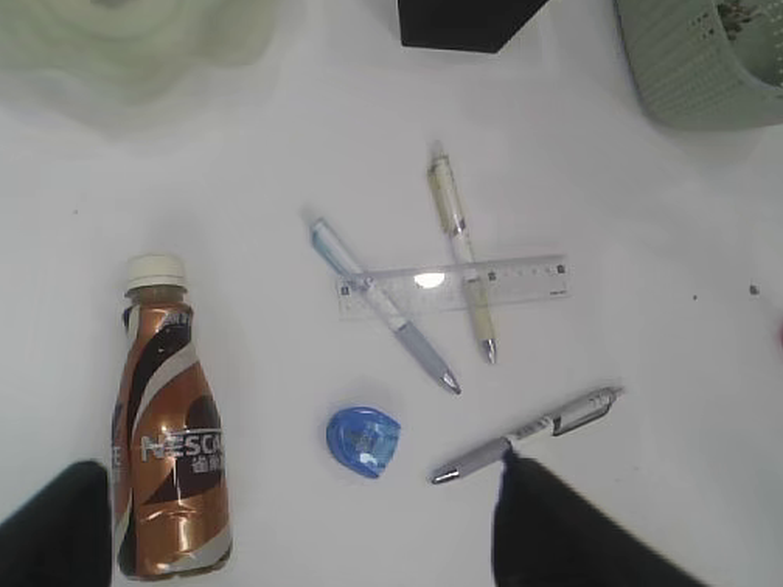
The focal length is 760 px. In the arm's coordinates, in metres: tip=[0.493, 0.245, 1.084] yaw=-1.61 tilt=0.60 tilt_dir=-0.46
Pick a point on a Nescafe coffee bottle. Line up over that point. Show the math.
Nescafe coffee bottle: pixel (171, 430)
Going straight down, the gripper lands at: (152, 467)
Error right in the picture ≈ 0.009 m
Error up in the picture ≈ 0.017 m
Picture right, in the arm's axes = (cos(yaw), sin(yaw)) = (cos(-1.61), sin(-1.61)) = (-0.039, -0.999)
Picture up, in the arm's axes = (-sin(yaw), cos(yaw)) = (0.999, -0.039)
Move = error right · picture right + error up · picture up = 0.009 · (-0.039, -0.999) + 0.017 · (0.999, -0.039) = (0.017, -0.010) m
Target = tip + move = (0.493, 0.245) + (0.017, -0.010) = (0.510, 0.235) m
Length of the move = √(0.017² + (-0.010)²) = 0.01972 m
Lined up to begin with (within 0.02 m)? 0.01972 < 0.02, so yes
